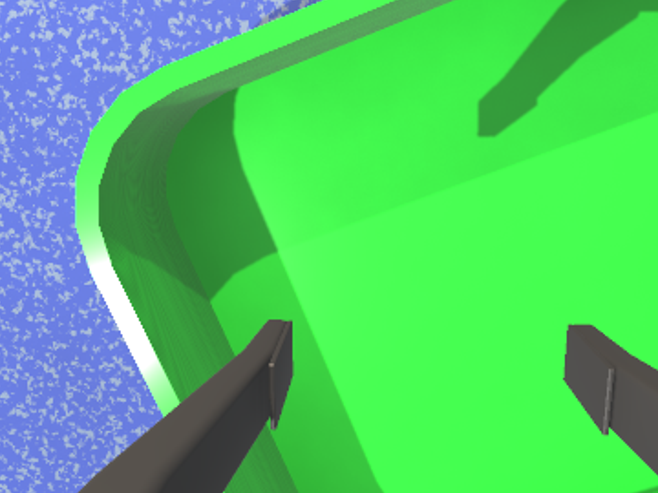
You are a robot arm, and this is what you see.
the bin at x=498, y=220 depth from viewpoint (metres) = 0.229
the spot at x=487, y=282 depth from viewpoint (metres) = 0.238
the spot at x=141, y=130 depth from viewpoint (metres) = 0.189
